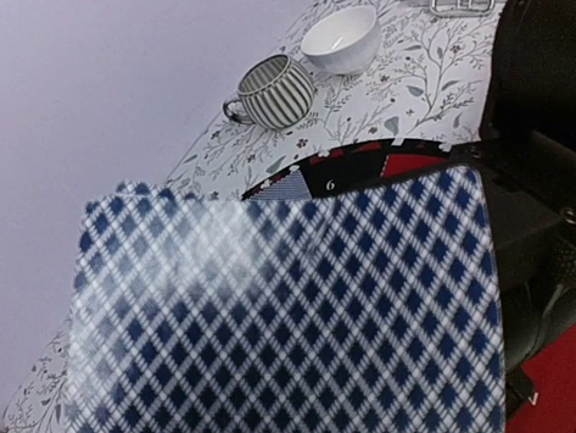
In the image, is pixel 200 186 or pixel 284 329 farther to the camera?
pixel 200 186

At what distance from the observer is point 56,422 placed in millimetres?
453

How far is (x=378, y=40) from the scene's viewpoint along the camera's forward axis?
51.4 centimetres

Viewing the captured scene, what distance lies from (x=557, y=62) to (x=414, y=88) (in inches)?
15.92

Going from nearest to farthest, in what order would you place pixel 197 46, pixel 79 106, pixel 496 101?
pixel 496 101, pixel 79 106, pixel 197 46

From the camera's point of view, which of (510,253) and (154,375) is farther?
(510,253)

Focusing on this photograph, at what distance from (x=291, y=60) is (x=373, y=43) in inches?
4.39

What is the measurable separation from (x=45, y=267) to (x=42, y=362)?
15.8 centimetres

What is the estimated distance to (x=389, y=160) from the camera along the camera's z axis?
43.6cm

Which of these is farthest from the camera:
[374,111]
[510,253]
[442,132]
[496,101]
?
[374,111]

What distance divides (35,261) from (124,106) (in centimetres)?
27.4

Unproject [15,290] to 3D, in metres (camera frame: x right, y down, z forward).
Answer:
(-0.403, 0.117, 0.520)

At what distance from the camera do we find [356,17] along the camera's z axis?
1.803 feet

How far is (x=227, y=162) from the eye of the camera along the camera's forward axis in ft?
1.962

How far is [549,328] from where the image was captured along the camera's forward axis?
0.111 metres

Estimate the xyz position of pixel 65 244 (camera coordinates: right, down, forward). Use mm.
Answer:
(-336, 46, 566)

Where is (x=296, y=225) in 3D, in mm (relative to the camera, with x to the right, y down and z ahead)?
(1, 1, 61)

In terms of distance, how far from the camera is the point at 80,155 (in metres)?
0.556

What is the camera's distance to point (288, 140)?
55.3 cm

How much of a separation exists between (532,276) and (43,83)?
0.599 m

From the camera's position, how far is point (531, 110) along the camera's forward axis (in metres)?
0.117

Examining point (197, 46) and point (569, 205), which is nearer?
point (569, 205)

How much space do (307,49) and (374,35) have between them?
101 mm
